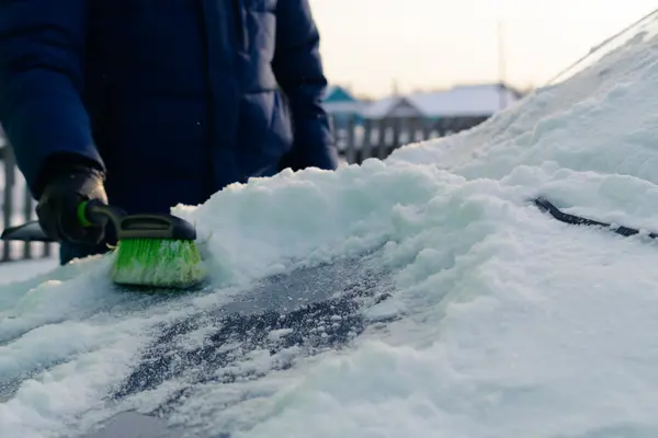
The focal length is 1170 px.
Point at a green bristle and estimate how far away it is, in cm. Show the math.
Location: (157, 263)
Endpoints: (114, 261), (201, 265)
Size in pixels = sqrt((201 - 114)^2 + (265 - 261)^2) = 87 px
Physical size ≈ 12.4 cm
Depth = focal length * physical size / size in pixels = 1170 * 12.4 / 87 = 166.8 cm
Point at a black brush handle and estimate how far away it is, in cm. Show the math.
Location: (100, 214)
Endpoints: (78, 211), (124, 216)
Size in pixels = sqrt((124 - 78)^2 + (216 - 211)^2) = 46 px
Physical size ≈ 7.2 cm
Depth = focal length * physical size / size in pixels = 1170 * 7.2 / 46 = 183.1 cm
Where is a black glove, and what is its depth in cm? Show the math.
Location: (68, 200)
Endpoints: (67, 241), (74, 159)
Size in pixels = sqrt((74 - 67)^2 + (241 - 159)^2) = 82 px
Physical size ≈ 13.3 cm
Depth = focal length * physical size / size in pixels = 1170 * 13.3 / 82 = 189.8 cm
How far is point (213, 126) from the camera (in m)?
2.309
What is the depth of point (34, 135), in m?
2.024
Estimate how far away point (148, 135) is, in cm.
226.7
